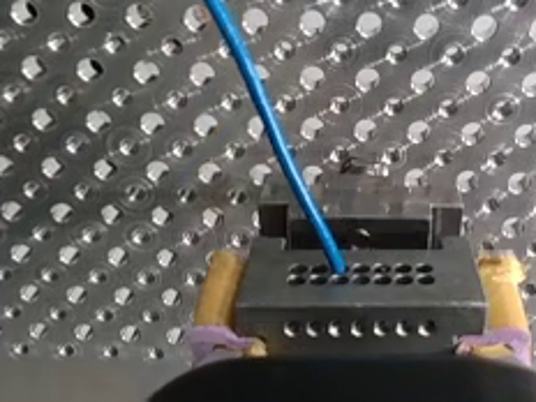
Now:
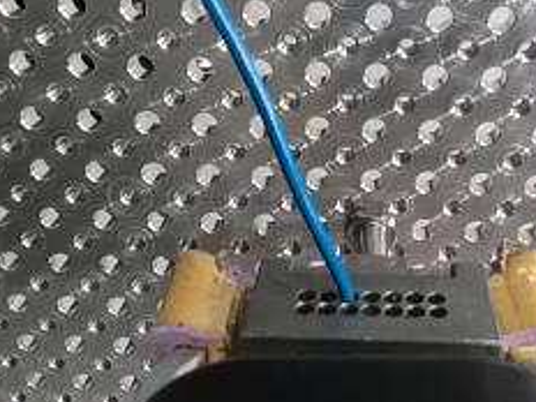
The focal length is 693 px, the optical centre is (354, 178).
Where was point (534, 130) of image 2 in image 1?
[524, 79]
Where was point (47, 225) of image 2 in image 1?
[49, 174]
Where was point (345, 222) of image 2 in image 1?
[339, 171]
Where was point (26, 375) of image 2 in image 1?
[29, 326]
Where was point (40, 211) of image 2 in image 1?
[42, 161]
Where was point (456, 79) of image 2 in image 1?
[447, 28]
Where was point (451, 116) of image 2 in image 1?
[443, 65]
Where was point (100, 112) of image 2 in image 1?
[99, 61]
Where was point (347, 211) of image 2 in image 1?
[342, 160]
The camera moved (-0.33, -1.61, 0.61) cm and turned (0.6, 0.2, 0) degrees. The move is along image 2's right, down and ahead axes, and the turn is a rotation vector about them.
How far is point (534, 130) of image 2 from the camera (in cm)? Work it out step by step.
Match in image 1: (524, 79)
Lens distortion: small
Without the rotation = (524, 79) rotated by (-0.6, -0.2, 0) degrees = (521, 86)
Shift in y = 86 - 130 = -44 px
Pixels from centre = 86 - 178 = -92 px
Depth = (focal length × move down - pixels from centre × move ahead) / shift = (693 × (-1.61) - (-92) × 0.61) / (-44) = (-1115.73 - (-56.12)) / (-44) = -1059.61 / (-44) = 24.1 cm
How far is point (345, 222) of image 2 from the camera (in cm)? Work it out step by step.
Match in image 1: (339, 171)
Lens distortion: small
Without the rotation = (339, 171) rotated by (-0.6, -0.2, 0) degrees = (337, 178)
Shift in y = 178 - 222 = -44 px
Pixels from centre = 178 - 178 = 0 px
Depth = (focal length × move down - pixels from centre × move ahead) / shift = (693 × (-1.61) - 0 × 0.61) / (-44) = (-1115.73 - 0) / (-44) = -1115.73 / (-44) = 25.4 cm
